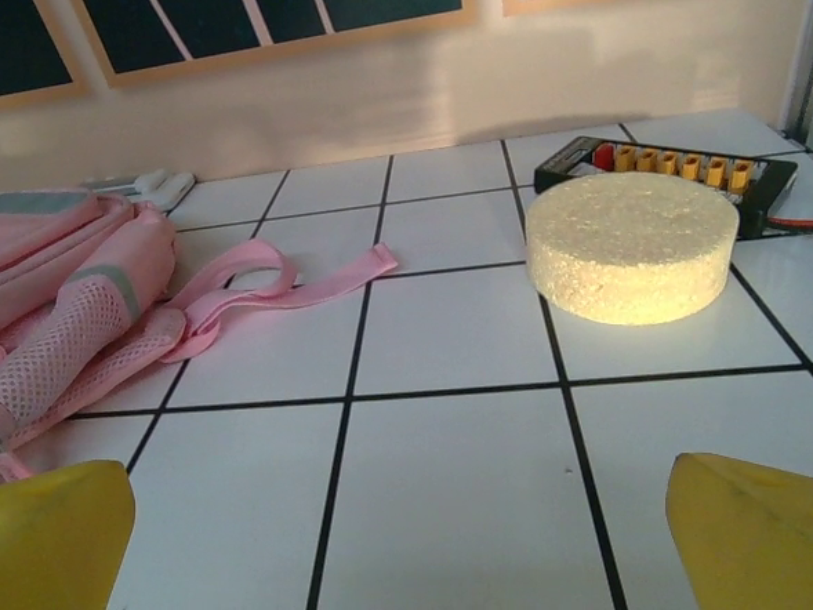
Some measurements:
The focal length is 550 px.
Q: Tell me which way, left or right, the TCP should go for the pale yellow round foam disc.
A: Right, that's it.
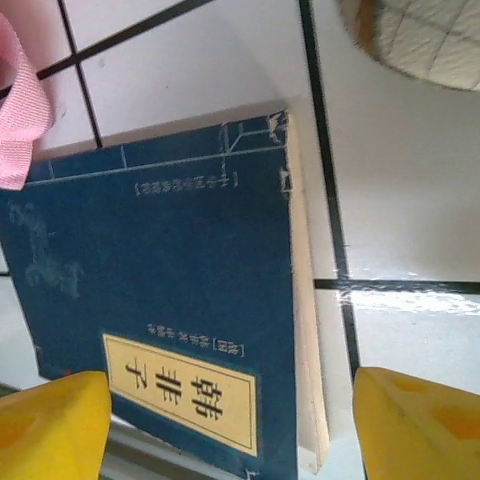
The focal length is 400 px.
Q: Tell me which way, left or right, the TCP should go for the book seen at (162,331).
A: Left, that's it.
